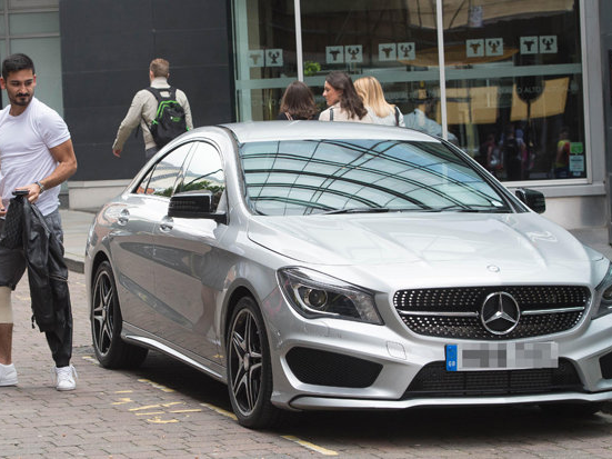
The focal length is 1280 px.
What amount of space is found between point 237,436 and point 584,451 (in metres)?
1.62

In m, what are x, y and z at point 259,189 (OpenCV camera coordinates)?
(-0.25, -0.21, 6.80)

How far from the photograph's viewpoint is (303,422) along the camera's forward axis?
6.38m

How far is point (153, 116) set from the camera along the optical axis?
14246mm

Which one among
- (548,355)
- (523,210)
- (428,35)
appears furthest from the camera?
(428,35)

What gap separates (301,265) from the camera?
19.2ft

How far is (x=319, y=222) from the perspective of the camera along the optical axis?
6458 millimetres

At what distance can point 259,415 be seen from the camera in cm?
610

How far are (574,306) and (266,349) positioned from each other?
1449 millimetres

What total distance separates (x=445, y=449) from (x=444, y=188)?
1.77 metres

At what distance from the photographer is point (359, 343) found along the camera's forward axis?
566 centimetres

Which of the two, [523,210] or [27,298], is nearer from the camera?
[523,210]

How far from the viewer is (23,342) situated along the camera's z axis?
963 centimetres

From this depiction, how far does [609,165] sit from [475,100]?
273cm

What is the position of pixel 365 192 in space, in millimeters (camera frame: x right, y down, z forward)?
(322, -197, 6878)

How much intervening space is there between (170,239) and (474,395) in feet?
7.33

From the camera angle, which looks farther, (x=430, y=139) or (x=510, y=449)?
(x=430, y=139)

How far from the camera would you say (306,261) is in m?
5.89

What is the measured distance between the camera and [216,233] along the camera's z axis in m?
6.68

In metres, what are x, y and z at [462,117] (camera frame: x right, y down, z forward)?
(2.04, -1.46, 16.73)

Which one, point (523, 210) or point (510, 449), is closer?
point (510, 449)

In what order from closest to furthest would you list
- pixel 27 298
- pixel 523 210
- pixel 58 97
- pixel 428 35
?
pixel 523 210 < pixel 27 298 < pixel 428 35 < pixel 58 97

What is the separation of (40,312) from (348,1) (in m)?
10.5
